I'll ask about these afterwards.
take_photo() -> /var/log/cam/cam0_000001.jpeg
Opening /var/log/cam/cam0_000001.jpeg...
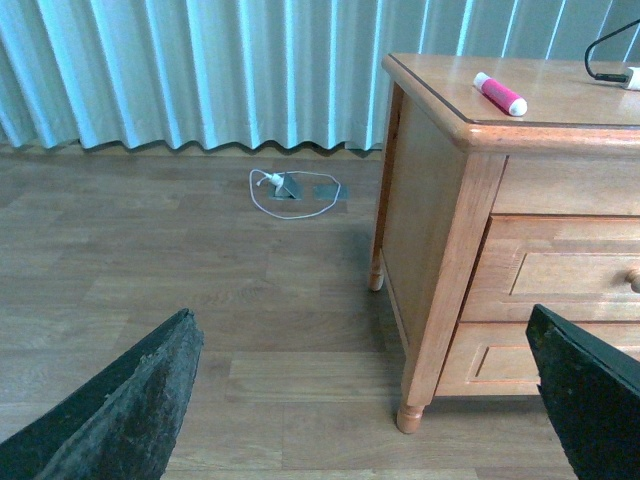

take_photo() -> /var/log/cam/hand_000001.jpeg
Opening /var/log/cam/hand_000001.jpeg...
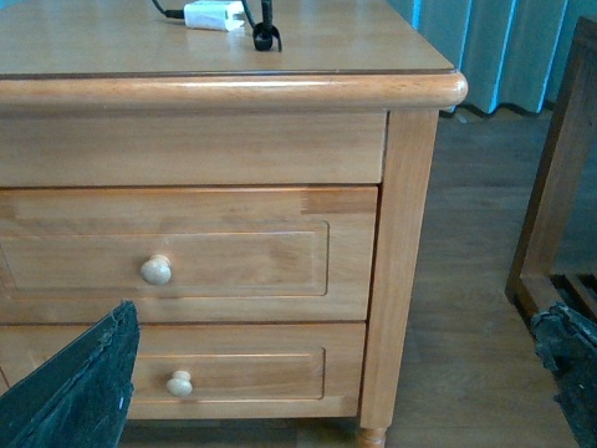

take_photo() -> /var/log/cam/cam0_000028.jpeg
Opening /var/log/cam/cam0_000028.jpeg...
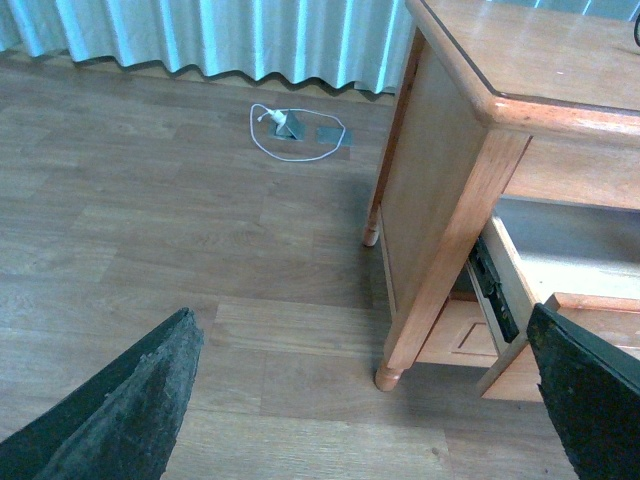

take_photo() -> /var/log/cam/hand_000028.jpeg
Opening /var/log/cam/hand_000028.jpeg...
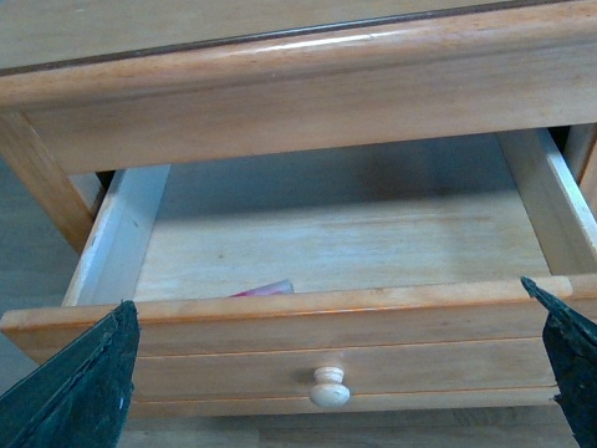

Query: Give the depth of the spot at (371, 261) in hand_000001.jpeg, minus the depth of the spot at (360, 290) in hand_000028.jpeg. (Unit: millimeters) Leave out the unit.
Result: 168
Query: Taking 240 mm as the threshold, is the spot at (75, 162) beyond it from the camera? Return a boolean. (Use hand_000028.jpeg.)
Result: True
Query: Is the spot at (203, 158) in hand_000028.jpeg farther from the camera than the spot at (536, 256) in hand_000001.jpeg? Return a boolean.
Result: False
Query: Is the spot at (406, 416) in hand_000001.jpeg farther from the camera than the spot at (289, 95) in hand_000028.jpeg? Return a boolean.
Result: True
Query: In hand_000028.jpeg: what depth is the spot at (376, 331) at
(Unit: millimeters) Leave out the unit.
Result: 278
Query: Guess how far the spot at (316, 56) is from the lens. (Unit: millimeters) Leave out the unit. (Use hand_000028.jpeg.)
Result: 273
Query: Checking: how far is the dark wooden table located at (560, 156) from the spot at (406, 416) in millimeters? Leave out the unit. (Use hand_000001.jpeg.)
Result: 425
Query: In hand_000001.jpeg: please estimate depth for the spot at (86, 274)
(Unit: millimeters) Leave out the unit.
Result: 441
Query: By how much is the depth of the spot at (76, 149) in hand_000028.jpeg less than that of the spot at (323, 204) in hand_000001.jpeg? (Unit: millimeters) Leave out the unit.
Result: 60
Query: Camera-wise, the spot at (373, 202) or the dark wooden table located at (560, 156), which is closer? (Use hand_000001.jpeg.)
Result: spot at (373, 202)
